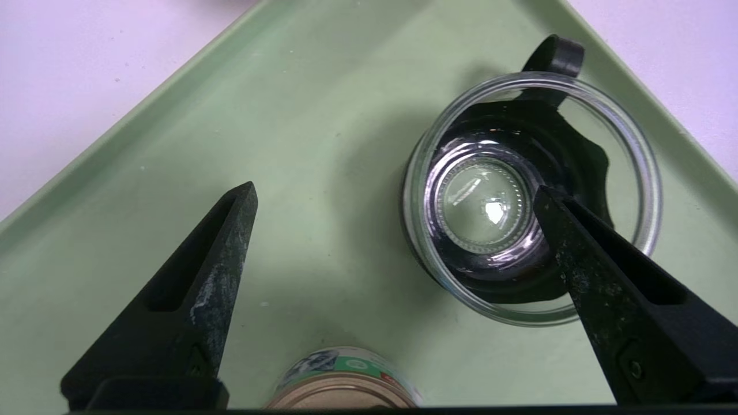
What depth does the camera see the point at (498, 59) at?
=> Looks like 16.3 cm.
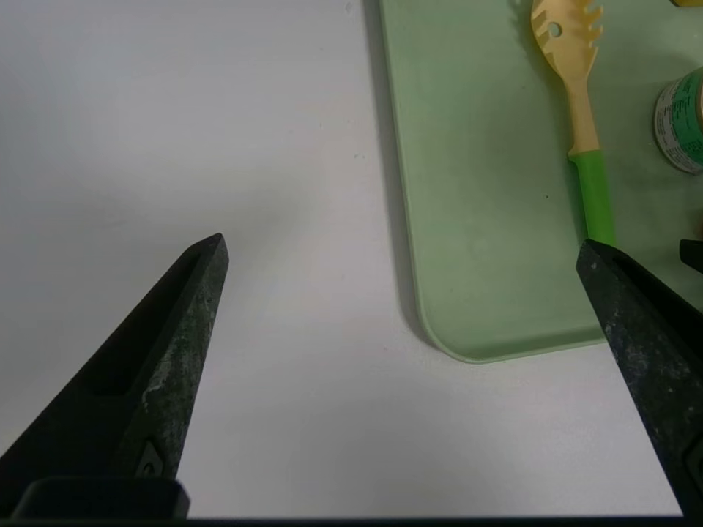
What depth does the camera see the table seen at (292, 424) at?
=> Looks like 24.3 cm.
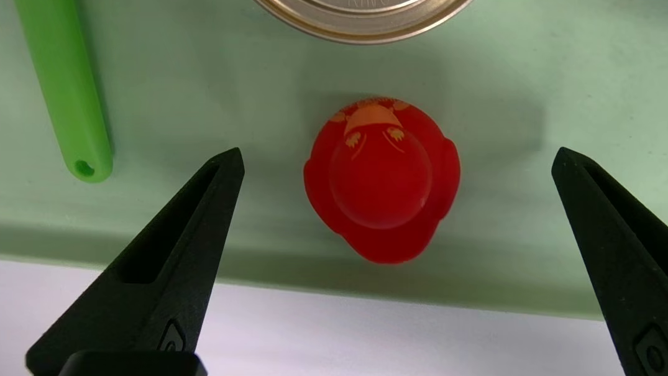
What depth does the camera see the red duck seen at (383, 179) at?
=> Looks like 9.4 cm.
